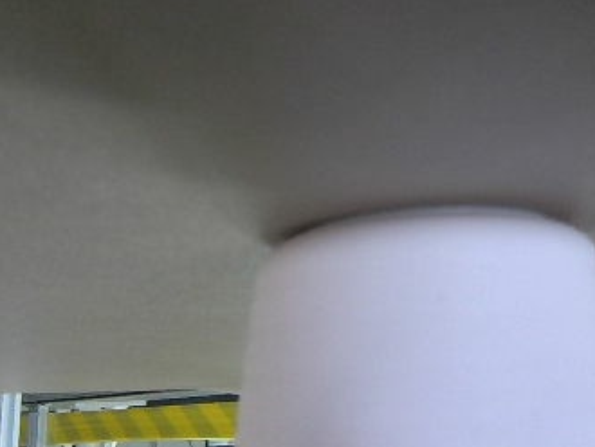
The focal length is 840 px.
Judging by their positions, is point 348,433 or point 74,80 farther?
point 348,433

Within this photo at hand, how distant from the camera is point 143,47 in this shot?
65mm

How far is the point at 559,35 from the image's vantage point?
0.063m

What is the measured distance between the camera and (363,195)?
11.1 cm

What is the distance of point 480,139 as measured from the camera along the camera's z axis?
0.088 meters

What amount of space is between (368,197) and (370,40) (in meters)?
0.050

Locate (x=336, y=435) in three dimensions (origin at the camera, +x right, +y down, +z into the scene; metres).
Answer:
(0.005, 0.026, 0.105)

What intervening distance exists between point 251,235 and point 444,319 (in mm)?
41

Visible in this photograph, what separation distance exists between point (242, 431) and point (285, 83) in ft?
0.211

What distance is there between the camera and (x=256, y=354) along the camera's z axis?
0.407 feet

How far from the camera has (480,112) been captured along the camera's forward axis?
8.0cm

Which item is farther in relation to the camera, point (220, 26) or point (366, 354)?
point (366, 354)

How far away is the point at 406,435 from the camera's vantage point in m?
0.101

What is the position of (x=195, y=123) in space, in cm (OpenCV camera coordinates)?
(-1.0, -1.0, 8.2)

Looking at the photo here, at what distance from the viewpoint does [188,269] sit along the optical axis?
0.168m

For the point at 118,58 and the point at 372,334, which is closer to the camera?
the point at 118,58

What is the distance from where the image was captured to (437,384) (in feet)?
0.339

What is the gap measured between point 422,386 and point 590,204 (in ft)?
0.130

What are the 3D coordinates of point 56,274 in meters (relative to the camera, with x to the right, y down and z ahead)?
(-0.045, 0.010, 0.167)

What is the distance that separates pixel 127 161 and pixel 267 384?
0.040m

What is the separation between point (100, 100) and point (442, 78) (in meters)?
0.030

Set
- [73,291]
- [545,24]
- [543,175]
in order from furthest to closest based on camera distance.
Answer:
[73,291]
[543,175]
[545,24]

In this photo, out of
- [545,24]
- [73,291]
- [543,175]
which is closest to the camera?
[545,24]
